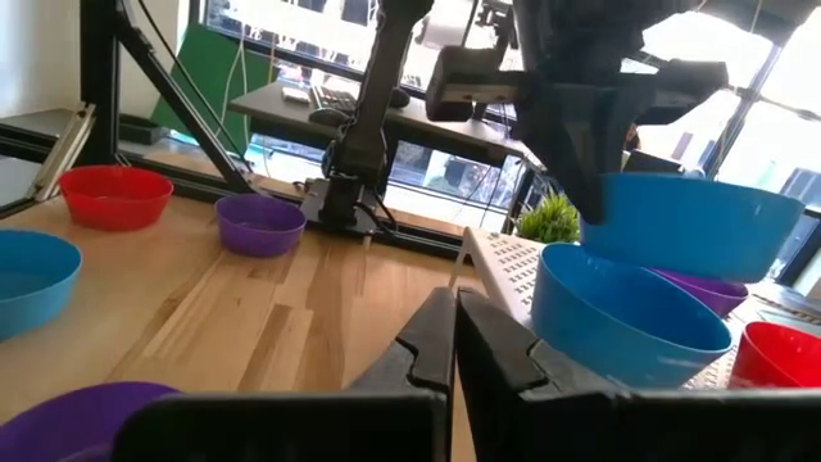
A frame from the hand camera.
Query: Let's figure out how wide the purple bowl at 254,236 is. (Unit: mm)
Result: 113
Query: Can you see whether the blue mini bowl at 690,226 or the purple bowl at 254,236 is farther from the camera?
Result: purple bowl
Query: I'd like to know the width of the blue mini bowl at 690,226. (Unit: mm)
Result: 47
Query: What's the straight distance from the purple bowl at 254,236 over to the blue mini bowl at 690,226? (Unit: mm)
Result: 471
